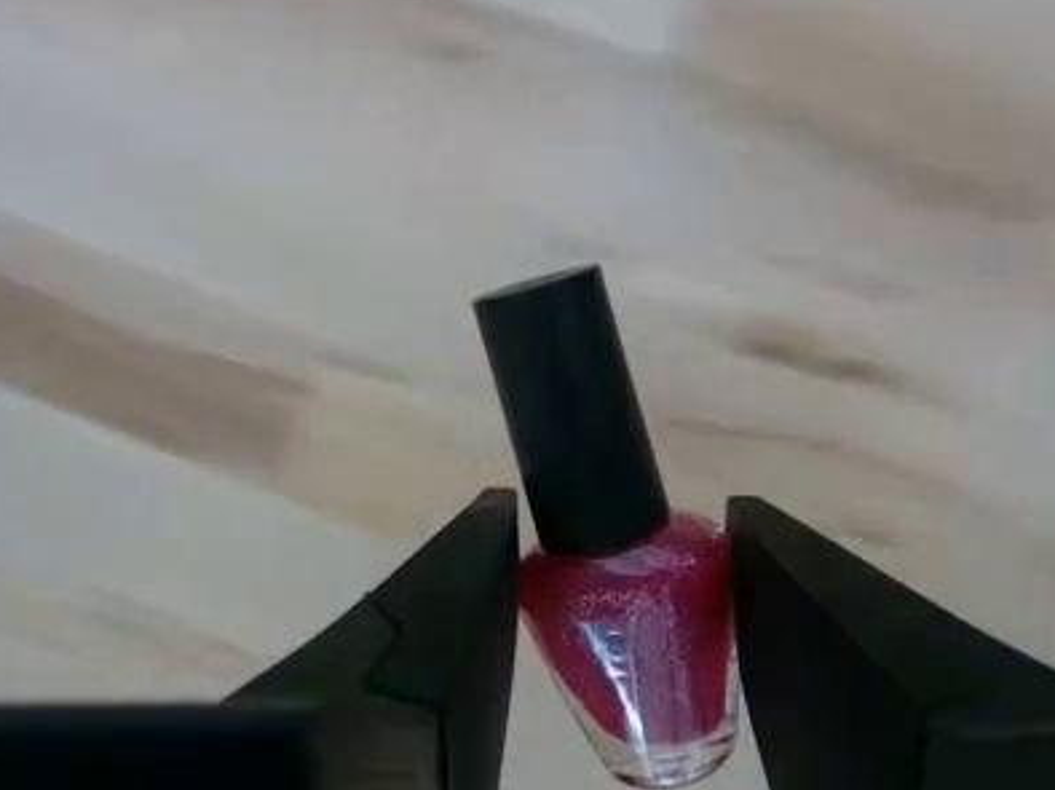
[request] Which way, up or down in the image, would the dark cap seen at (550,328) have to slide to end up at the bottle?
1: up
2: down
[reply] 2: down
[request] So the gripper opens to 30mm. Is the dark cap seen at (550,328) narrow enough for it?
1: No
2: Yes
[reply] 2: Yes
